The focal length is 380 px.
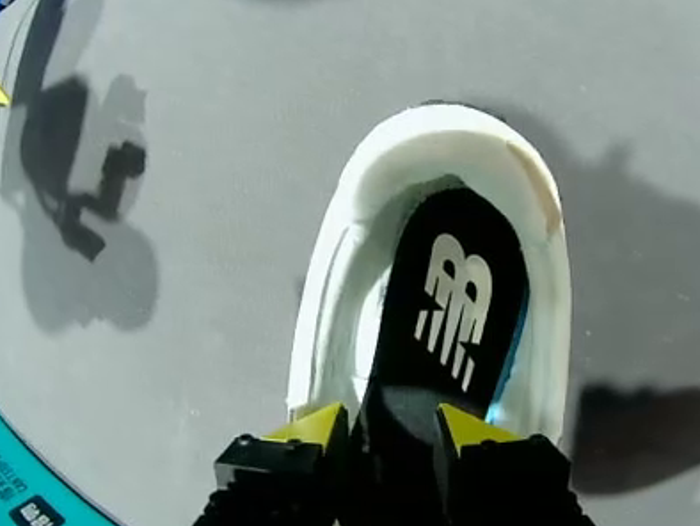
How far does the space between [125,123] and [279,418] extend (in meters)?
0.232

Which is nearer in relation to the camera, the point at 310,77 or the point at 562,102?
the point at 562,102

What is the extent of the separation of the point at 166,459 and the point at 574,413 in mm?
284

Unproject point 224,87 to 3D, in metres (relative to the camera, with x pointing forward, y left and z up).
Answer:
(0.208, 0.081, 0.108)

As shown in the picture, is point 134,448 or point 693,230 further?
point 134,448

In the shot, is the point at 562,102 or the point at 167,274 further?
the point at 167,274

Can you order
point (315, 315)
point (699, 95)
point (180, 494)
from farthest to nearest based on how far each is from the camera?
point (180, 494) → point (699, 95) → point (315, 315)

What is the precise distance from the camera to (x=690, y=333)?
14.9 cm

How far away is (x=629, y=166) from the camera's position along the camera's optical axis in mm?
156

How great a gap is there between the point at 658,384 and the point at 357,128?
0.227 m

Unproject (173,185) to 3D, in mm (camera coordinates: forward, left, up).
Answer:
(219, 114, 49)

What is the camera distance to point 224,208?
21.0cm

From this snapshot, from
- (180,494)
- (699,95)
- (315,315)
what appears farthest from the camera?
(180,494)

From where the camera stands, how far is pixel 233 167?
0.208 meters

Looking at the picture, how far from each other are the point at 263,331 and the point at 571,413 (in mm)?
179

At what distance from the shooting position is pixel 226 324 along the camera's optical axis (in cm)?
21.4

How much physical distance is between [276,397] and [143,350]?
107 millimetres

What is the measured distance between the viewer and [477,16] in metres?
0.172

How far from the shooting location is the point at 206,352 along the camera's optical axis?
21.9 cm

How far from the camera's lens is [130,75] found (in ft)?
0.750

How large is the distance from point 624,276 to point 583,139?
0.253ft

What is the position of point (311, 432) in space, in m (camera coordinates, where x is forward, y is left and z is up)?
(0.090, 0.011, -0.043)

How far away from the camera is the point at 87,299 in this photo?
0.805 feet
